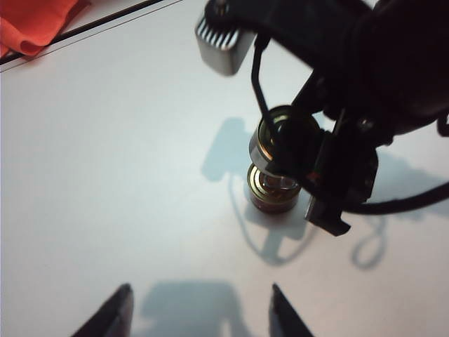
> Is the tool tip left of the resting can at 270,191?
Yes.
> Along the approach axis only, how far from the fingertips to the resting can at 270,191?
Around 18.9 cm.
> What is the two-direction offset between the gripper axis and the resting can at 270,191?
Right 4.5 cm; down 8.5 cm.
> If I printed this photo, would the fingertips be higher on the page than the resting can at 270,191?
No.
